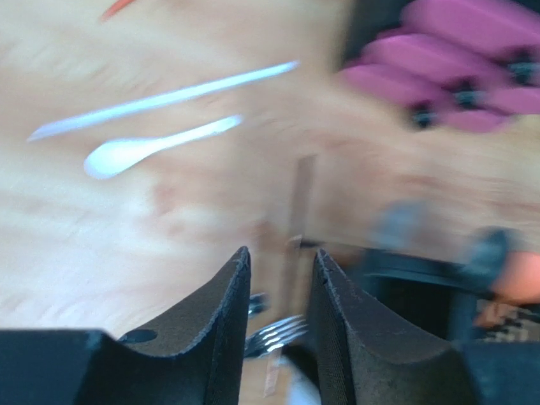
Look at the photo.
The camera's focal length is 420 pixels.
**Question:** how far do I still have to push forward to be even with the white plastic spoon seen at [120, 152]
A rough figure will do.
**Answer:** About 18cm

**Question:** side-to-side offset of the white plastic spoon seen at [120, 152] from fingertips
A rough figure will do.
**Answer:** Left 14cm

